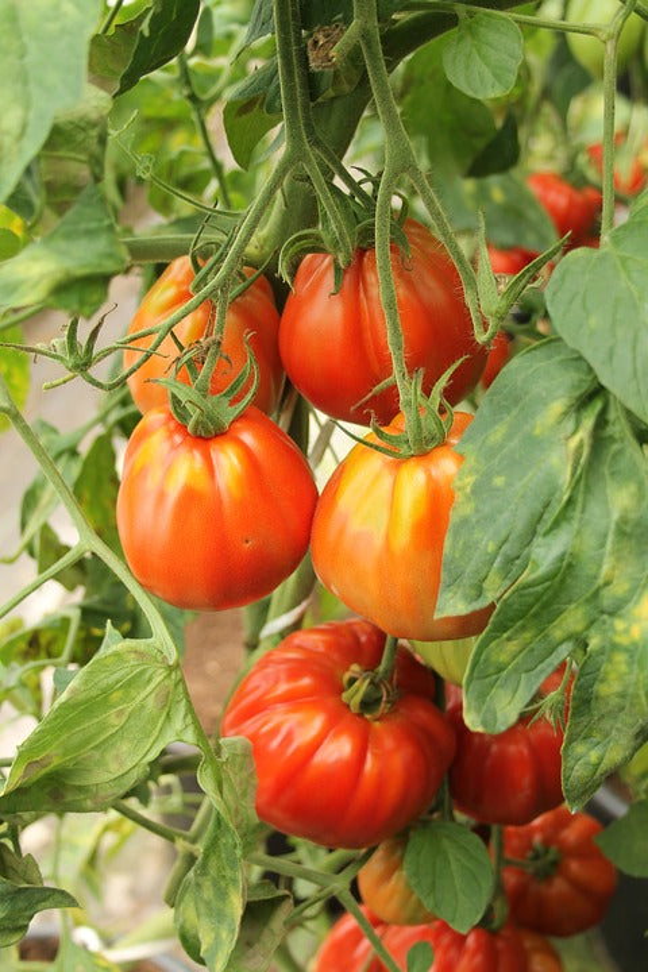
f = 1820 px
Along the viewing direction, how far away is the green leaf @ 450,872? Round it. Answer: 69cm
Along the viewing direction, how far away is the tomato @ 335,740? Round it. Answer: 68cm
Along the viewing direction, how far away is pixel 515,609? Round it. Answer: 51cm
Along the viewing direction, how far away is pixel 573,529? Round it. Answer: 51cm
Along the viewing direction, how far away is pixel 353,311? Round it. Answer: 59cm
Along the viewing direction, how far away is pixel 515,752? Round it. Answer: 71cm
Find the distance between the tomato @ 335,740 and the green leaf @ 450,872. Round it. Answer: 7cm
